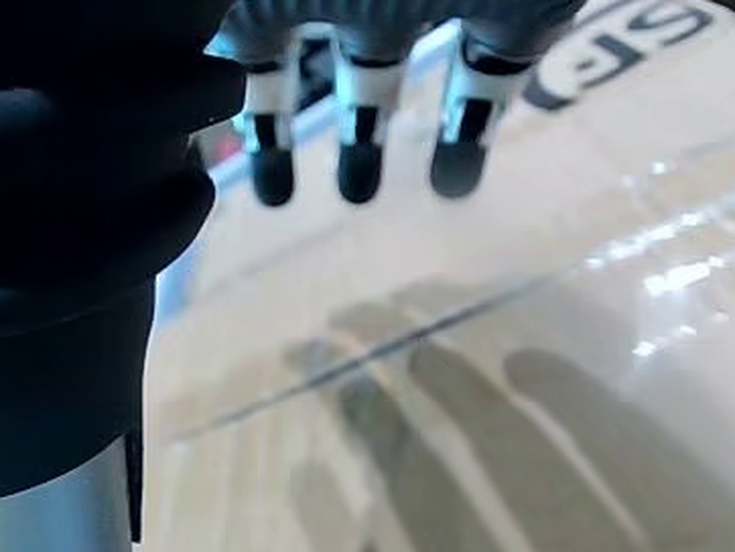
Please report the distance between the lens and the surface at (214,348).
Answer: 25.5 cm.
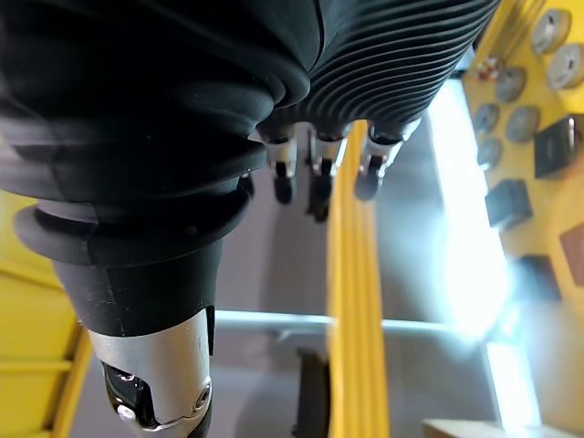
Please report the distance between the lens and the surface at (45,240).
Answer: 5.7 cm.
